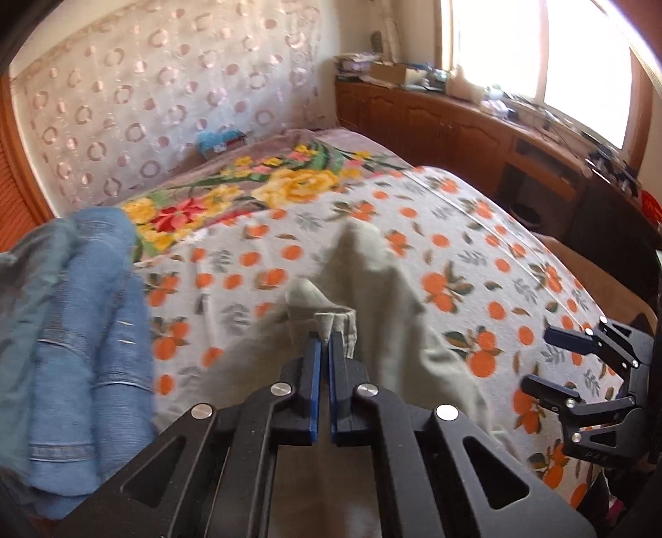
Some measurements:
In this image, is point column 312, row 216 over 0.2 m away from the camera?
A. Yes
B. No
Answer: A. Yes
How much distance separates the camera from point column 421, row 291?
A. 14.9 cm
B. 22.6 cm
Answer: B. 22.6 cm
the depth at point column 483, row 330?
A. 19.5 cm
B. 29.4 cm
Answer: A. 19.5 cm
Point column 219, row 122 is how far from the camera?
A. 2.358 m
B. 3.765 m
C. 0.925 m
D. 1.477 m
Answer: D. 1.477 m
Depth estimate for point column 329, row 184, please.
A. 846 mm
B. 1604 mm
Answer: A. 846 mm
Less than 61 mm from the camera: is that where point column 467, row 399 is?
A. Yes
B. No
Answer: B. No
